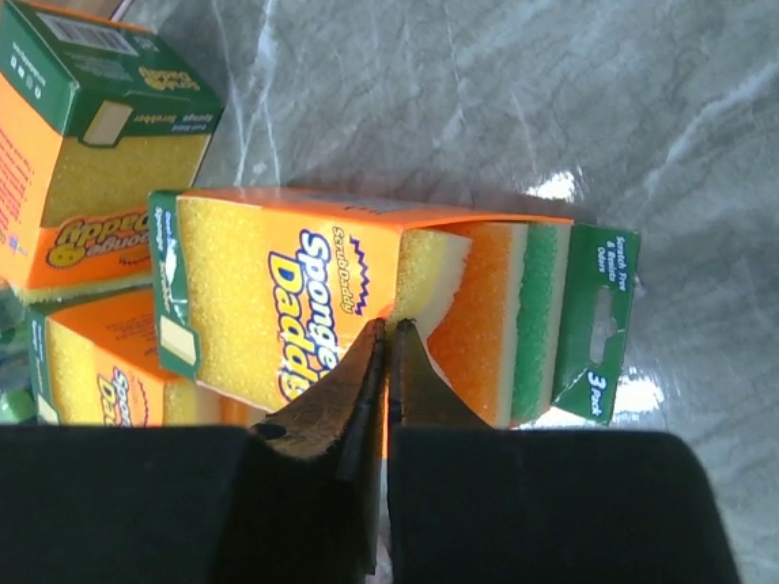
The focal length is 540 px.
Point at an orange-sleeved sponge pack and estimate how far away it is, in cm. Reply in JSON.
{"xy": [98, 118], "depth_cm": 21.9}
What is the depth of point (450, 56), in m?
0.195
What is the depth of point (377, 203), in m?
0.184
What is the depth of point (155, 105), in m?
0.233
